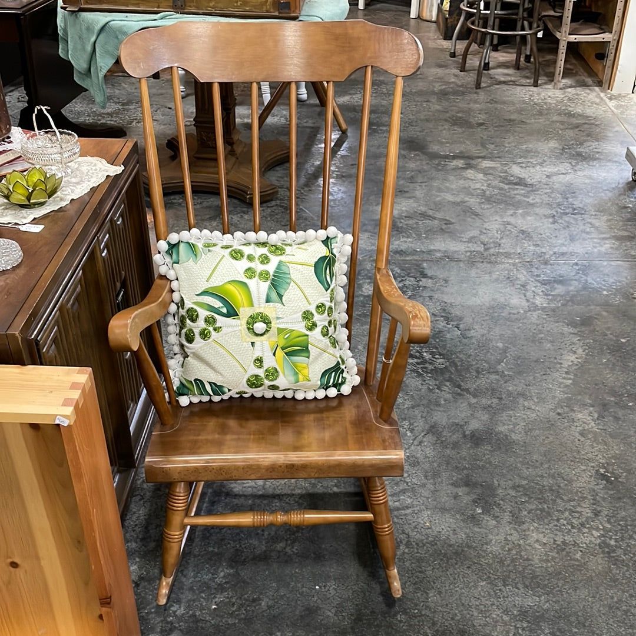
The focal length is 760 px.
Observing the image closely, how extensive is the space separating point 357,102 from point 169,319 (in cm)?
336

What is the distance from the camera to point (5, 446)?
101 cm

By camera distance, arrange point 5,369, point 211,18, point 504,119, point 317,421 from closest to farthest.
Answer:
point 5,369
point 317,421
point 211,18
point 504,119

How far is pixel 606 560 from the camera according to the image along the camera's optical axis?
1679 mm

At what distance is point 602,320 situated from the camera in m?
2.53

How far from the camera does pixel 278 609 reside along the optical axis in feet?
5.13

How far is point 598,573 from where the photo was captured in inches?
64.9

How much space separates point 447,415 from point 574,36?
351 centimetres

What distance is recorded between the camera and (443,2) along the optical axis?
19.4ft

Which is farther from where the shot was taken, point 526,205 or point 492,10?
point 492,10

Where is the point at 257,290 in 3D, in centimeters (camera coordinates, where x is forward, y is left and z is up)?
(147, 12, 5)

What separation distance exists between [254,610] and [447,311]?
1.32m

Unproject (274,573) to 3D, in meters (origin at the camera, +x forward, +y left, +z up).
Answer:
(1.64, 0.09, -0.56)

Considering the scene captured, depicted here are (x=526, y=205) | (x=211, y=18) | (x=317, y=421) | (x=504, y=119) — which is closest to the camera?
(x=317, y=421)

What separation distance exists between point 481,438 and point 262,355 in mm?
819

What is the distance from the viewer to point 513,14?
5051 millimetres

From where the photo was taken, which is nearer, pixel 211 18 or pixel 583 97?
pixel 211 18

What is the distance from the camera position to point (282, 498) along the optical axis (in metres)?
1.83

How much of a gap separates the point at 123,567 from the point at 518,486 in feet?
3.34

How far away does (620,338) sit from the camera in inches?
96.1

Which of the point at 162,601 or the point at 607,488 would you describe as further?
the point at 607,488

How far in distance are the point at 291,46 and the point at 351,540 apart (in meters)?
1.08

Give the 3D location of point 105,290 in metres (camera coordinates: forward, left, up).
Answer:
(1.54, 0.43, 0.06)
